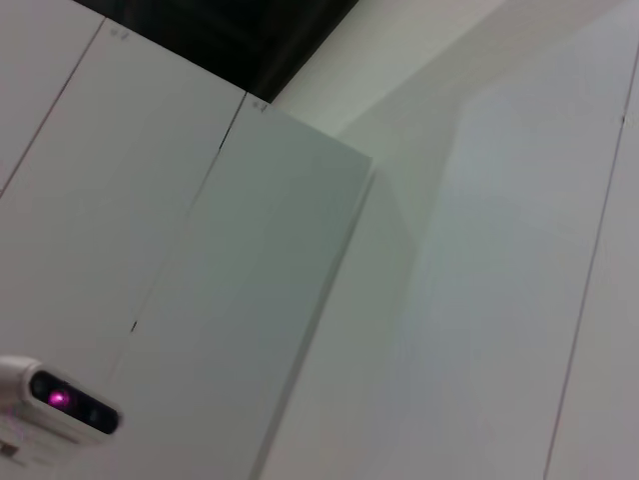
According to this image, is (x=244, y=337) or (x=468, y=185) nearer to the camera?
(x=468, y=185)

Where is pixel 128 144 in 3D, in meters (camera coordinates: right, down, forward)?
(-0.435, -0.215, 1.335)

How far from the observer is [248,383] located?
134.0 centimetres

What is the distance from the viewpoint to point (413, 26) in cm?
166.3

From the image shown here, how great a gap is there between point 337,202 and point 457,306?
2.030 ft

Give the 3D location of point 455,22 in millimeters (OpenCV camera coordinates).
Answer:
(298, -506, 1402)

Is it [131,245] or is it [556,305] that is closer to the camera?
[556,305]

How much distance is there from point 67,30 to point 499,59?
2.997ft

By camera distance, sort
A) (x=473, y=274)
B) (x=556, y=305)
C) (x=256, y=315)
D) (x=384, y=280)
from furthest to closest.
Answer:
1. (x=256, y=315)
2. (x=384, y=280)
3. (x=473, y=274)
4. (x=556, y=305)

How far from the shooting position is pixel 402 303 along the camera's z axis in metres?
1.064

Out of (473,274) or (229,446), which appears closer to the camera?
(473,274)

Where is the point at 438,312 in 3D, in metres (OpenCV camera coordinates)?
(0.176, 0.110, 0.949)

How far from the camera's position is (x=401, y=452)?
87.9 cm

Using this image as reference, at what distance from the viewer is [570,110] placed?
0.867 metres

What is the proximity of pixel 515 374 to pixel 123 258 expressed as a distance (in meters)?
0.874

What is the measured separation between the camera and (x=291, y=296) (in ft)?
4.597

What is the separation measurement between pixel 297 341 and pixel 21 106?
77.3 centimetres

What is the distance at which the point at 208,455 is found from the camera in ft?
4.237

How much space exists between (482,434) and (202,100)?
987 millimetres

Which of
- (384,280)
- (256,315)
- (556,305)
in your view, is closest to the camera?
(556,305)

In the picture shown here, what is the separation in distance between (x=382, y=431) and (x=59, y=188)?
0.833m

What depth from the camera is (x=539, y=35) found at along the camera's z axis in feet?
3.400

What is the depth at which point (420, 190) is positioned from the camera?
3.908ft
